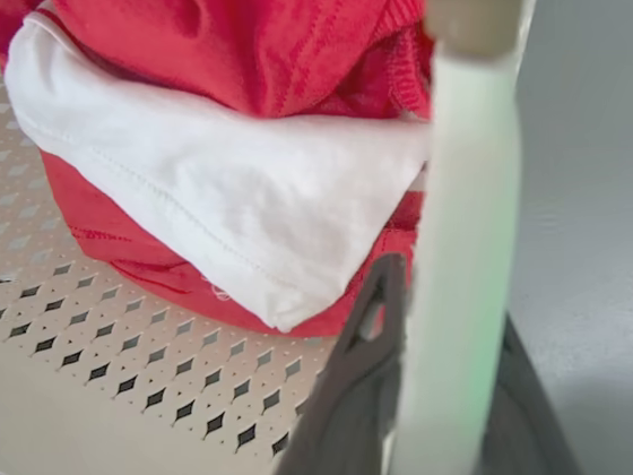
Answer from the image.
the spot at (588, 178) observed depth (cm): 28
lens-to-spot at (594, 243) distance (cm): 29
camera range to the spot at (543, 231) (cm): 30
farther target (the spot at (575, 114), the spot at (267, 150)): spot at (575, 114)
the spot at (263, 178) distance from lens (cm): 22
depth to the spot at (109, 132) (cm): 23
